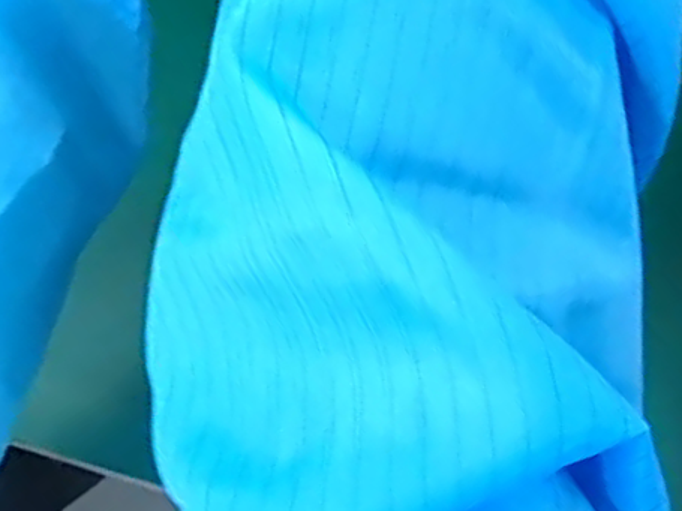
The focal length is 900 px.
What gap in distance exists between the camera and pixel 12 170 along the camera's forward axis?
1.031ft

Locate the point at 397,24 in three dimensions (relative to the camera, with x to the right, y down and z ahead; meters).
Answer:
(0.011, -0.042, 0.172)

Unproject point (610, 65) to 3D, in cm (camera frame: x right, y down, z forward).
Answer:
(5.8, -4.0, 19.2)

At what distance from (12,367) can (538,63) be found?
0.230 m

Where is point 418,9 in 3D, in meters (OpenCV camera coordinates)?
(0.015, -0.045, 0.174)

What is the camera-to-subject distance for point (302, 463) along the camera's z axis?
0.146m

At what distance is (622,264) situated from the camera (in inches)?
7.63

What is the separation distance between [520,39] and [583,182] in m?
0.031

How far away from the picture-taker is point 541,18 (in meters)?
0.184

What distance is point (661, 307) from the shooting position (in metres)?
0.430

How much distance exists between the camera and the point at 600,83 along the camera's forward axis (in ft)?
0.622

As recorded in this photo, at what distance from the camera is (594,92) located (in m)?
0.188

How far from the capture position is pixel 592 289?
7.31 inches

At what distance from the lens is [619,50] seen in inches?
7.77
